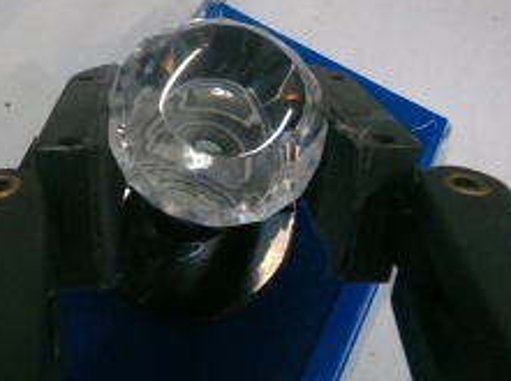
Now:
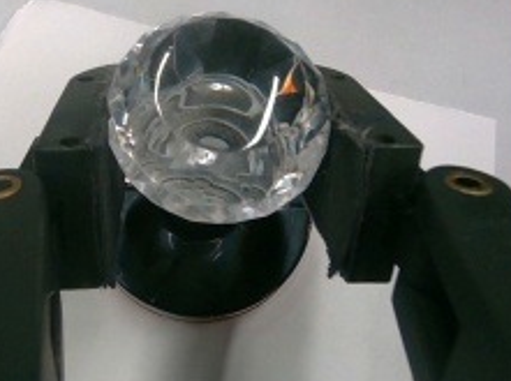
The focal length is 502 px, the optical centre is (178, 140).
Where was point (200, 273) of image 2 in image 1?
moved
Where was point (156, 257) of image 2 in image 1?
moved
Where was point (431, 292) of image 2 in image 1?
on the gripper
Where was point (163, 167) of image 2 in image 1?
moved
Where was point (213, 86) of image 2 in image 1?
moved
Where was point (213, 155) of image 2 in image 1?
moved
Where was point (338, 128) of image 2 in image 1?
on the gripper
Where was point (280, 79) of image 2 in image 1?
moved
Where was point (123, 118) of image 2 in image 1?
moved
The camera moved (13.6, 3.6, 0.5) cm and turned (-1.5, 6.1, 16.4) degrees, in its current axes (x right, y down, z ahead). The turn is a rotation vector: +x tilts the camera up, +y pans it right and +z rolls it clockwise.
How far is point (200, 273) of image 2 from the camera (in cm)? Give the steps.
In image 1: it moved, so can't triangulate
Depth by eye ≈ 11.2 cm
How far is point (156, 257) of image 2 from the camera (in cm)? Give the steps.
In image 1: it moved, so can't triangulate
Depth by eye ≈ 11.3 cm
